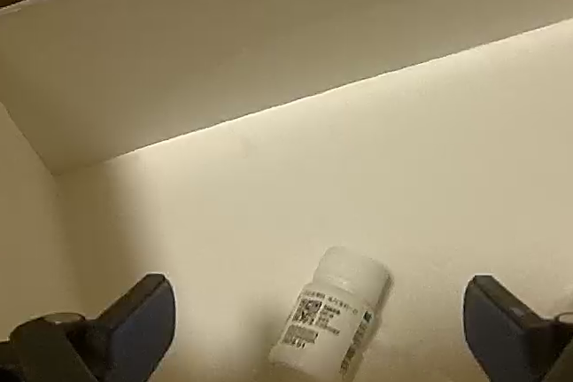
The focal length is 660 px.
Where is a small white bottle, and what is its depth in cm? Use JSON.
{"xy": [330, 321], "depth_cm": 21.5}
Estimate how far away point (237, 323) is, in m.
0.240
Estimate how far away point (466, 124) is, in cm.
28.7
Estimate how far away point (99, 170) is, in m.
0.268
